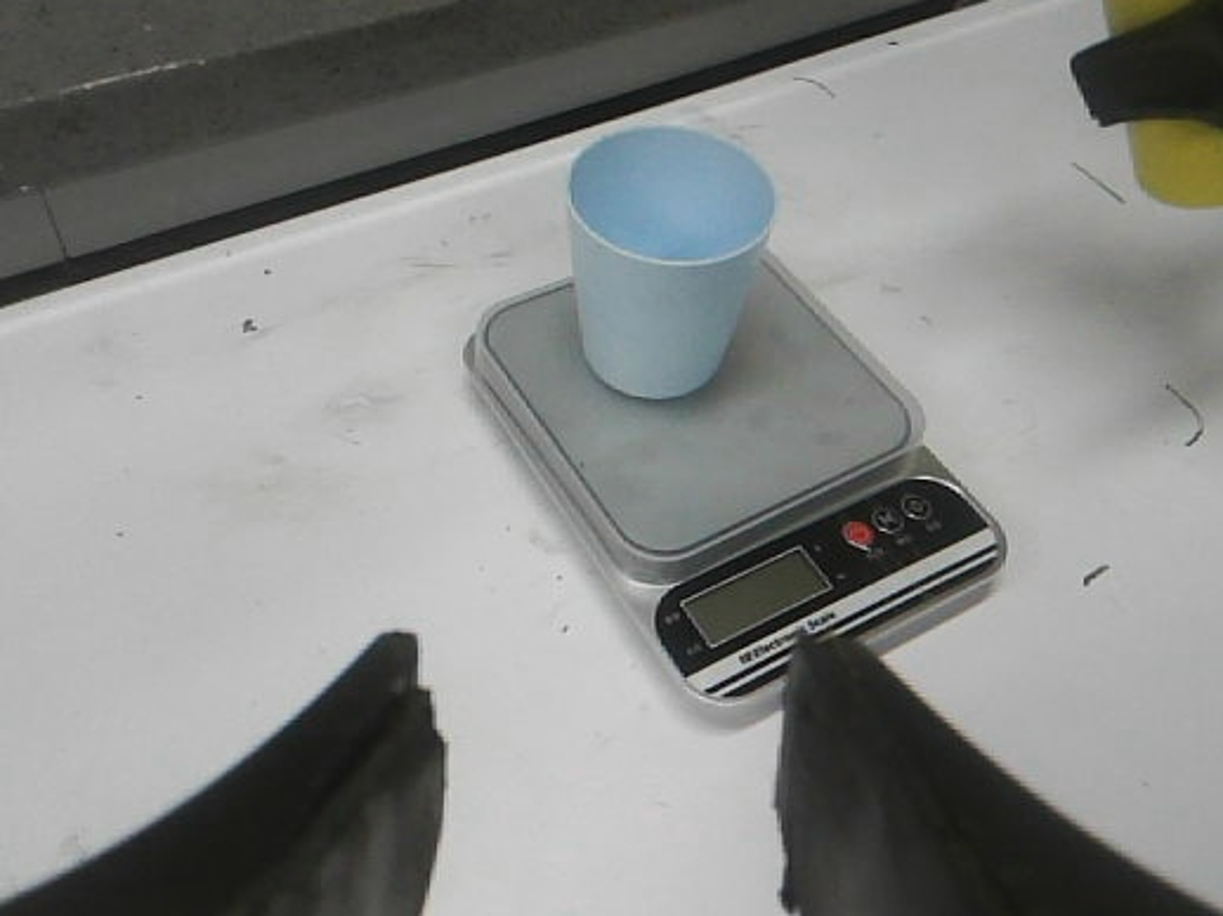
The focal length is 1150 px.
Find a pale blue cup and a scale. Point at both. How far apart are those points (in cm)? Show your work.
Pale blue cup: pixel (674, 206), depth ≈ 44.1 cm
Scale: pixel (761, 508), depth ≈ 42.8 cm
Gap in the image plane ≈ 11.9 cm
Depth gap = 44.1 − 42.8 = 1.3 cm
Distance = √(gap in the image plane² + depth gap²) = √(11.9² + 1.3²) = 12.0 cm
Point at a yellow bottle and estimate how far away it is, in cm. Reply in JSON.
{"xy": [1186, 166], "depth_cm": 43.6}
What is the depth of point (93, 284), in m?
0.528
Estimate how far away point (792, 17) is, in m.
0.667
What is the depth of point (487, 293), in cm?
54.3
